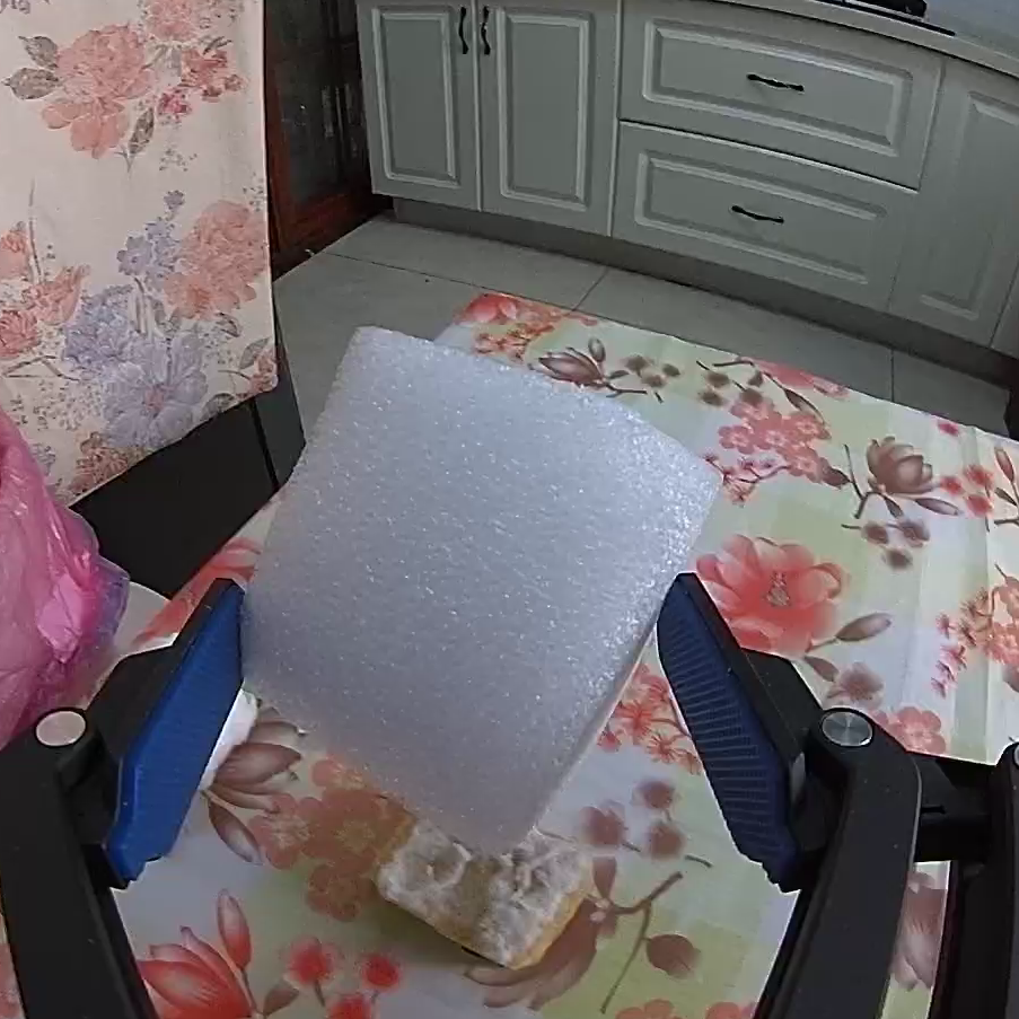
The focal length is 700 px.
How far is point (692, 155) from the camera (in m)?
1.508
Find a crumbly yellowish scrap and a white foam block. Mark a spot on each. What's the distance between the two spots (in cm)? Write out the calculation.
Crumbly yellowish scrap: pixel (476, 896), depth ≈ 18.6 cm
White foam block: pixel (476, 608), depth ≈ 10.1 cm
Offset across the image ≈ 12.6 cm
Depth offset = 18.6 − 10.1 = 8.5 cm
Distance = √(offset across the image² + depth offset²) = √(12.6² + 8.5²) = 15.2 cm
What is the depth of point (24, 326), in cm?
47.8
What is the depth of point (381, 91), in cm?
183.5
